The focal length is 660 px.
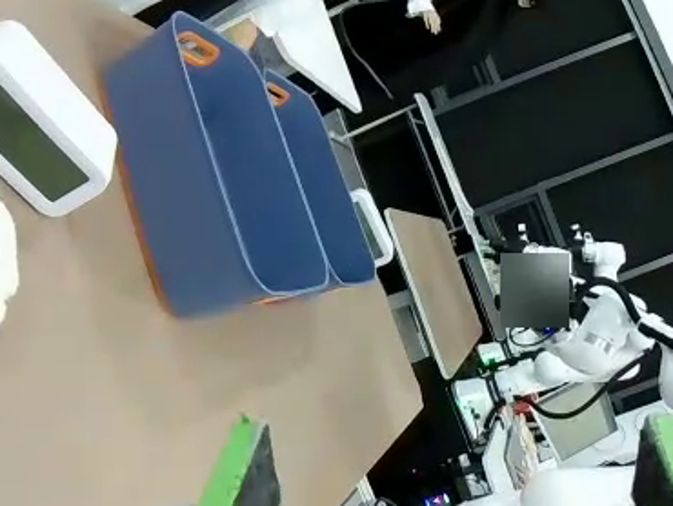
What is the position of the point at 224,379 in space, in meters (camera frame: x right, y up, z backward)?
(-0.107, -0.118, -0.609)

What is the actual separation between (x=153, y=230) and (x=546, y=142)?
156.03 inches

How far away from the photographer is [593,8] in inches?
157.25

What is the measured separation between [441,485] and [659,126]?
9.057 feet

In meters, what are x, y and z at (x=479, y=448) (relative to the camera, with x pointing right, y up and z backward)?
(0.438, -0.617, -1.978)

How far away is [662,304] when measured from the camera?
12.867 ft

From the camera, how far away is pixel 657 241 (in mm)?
3915

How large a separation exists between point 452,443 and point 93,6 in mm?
1663

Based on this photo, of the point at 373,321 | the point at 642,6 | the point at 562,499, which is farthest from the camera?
the point at 642,6

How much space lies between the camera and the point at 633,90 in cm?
392.4

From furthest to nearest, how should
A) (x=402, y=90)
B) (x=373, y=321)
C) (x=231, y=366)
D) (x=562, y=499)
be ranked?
(x=402, y=90)
(x=373, y=321)
(x=562, y=499)
(x=231, y=366)

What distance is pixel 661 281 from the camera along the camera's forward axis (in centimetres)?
392.2

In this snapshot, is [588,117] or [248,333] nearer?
[248,333]

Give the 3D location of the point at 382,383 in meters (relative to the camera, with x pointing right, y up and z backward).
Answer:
(0.070, -0.204, -1.023)

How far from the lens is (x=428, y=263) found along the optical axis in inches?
91.09

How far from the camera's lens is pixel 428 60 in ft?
9.23

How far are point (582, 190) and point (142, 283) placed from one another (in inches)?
156.22

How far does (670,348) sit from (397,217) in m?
1.15

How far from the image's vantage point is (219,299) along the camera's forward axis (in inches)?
21.72

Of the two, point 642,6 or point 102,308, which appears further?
point 642,6

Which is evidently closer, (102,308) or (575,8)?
(102,308)

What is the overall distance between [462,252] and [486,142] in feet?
2.52

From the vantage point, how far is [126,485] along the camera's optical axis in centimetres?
42.7
